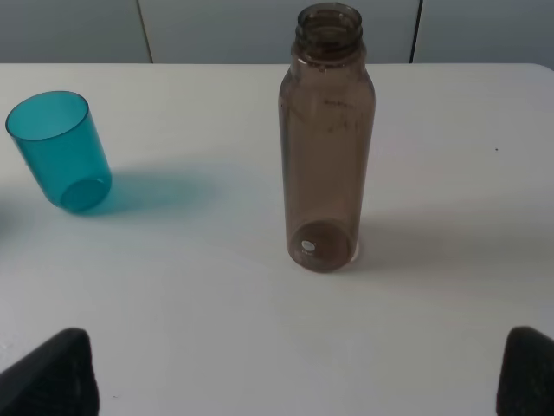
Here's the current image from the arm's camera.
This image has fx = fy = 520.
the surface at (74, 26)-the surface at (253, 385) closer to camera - the surface at (253, 385)
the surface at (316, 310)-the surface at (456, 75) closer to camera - the surface at (316, 310)
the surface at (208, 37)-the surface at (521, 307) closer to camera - the surface at (521, 307)
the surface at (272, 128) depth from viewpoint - 578 millimetres
